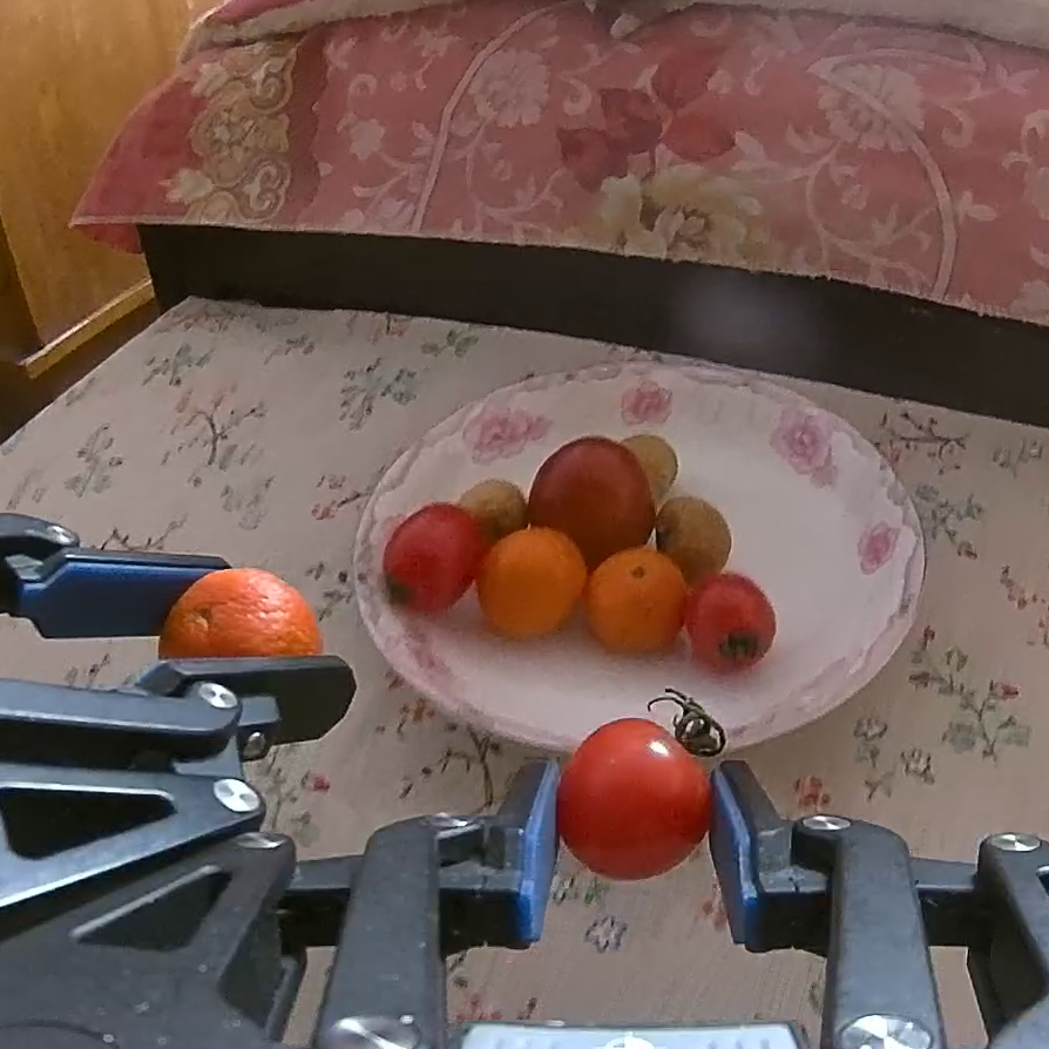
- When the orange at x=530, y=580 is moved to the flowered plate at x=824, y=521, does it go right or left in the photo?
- Right
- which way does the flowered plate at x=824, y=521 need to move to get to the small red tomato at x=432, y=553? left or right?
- Left
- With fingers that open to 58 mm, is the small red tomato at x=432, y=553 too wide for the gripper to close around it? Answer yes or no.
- No
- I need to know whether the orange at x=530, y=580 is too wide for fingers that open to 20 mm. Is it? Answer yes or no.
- Yes
